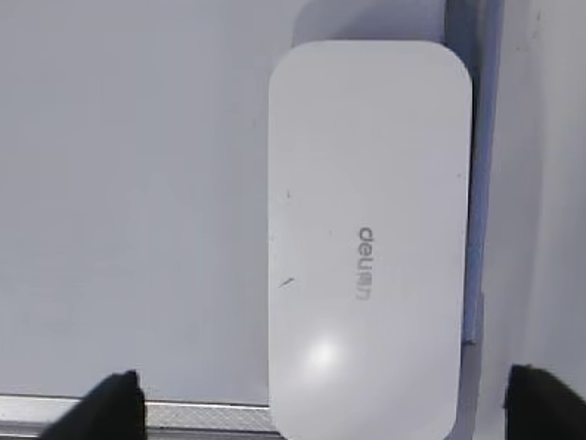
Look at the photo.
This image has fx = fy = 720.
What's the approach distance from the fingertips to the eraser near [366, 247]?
10.4 cm.
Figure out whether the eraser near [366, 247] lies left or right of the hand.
Right.
